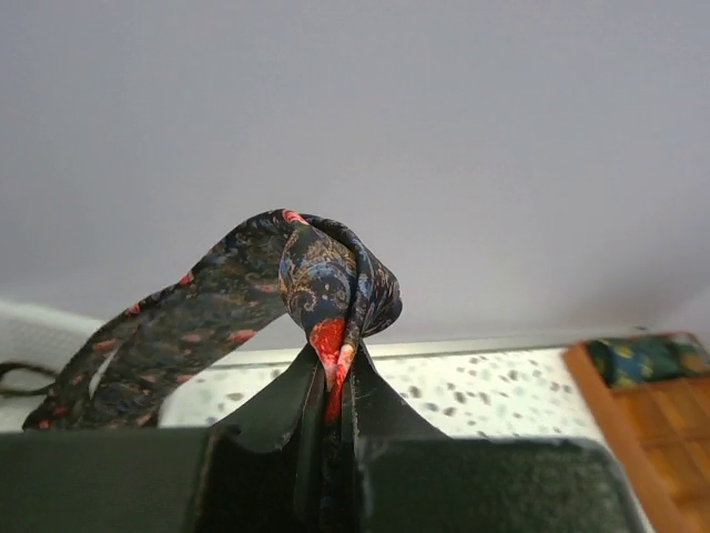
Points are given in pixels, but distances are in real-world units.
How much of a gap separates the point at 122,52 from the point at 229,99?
7.6 cm

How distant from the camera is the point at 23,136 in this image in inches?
13.02

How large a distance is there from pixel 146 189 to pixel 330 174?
166mm

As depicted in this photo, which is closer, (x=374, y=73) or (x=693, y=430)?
(x=374, y=73)

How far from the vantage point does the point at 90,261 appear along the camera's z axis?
44.5 centimetres

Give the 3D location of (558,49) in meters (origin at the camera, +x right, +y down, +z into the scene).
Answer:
(0.162, -0.182, 0.353)

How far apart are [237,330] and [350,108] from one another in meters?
0.231

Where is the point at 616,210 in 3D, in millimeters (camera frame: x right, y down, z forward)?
(319, -75, 538)

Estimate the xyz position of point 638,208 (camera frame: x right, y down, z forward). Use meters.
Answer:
(0.351, -0.079, 0.544)

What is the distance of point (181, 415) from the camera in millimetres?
537

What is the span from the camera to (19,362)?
0.485m

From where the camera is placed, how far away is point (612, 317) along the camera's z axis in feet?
2.572

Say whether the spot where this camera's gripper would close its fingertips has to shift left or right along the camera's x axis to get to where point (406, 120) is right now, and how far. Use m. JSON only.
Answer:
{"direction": "right", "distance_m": 0.047}

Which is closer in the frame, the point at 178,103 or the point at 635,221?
the point at 178,103

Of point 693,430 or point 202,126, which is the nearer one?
point 202,126

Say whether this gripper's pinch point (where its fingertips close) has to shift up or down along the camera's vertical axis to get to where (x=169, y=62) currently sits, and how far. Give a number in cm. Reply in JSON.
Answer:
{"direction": "up", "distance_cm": 17.3}

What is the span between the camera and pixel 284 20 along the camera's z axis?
0.982ft

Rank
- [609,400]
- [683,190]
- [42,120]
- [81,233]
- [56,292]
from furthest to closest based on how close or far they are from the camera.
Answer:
1. [609,400]
2. [683,190]
3. [56,292]
4. [81,233]
5. [42,120]

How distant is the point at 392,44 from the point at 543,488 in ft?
1.145

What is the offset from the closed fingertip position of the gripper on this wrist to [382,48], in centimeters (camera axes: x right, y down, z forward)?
(2.3, -19.3, 17.9)

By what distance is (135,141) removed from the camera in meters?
0.350

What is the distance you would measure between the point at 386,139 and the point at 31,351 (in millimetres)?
466

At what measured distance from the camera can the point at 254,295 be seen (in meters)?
0.194

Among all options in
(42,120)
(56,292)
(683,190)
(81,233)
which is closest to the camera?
(42,120)

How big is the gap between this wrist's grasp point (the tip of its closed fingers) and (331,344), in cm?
3.0

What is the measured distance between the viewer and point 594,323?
79.0 cm

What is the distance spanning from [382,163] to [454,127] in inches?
2.91
